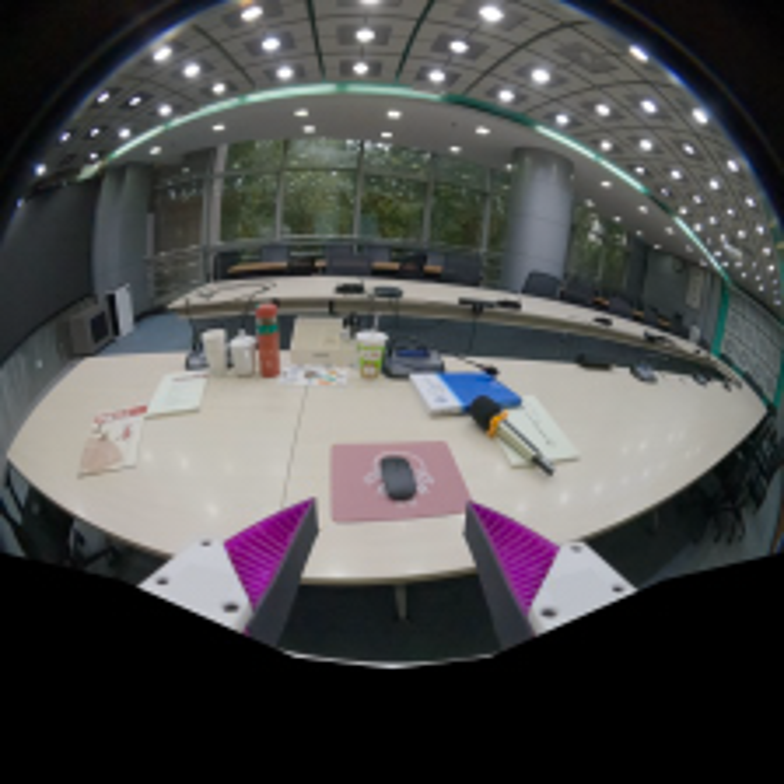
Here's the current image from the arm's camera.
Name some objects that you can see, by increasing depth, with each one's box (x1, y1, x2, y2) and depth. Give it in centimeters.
1. pink mouse pad: [332, 441, 469, 522]; 53.3 cm
2. black computer mouse: [382, 455, 416, 500]; 54.0 cm
3. black microphone: [469, 396, 553, 476]; 72.7 cm
4. white paper booklet: [147, 371, 206, 416]; 73.8 cm
5. white paper booklet: [497, 396, 578, 469]; 79.9 cm
6. white bottle: [231, 329, 256, 378]; 82.7 cm
7. white paper booklet: [410, 374, 462, 416]; 84.4 cm
8. red bottle: [256, 304, 280, 378]; 84.5 cm
9. white green cup: [357, 332, 388, 382]; 87.6 cm
10. black microphone: [186, 298, 210, 371]; 89.9 cm
11. blue folder: [438, 371, 522, 413]; 90.0 cm
12. white paper booklet: [280, 364, 350, 385]; 93.8 cm
13. gray cylindrical column: [500, 147, 574, 290]; 334.8 cm

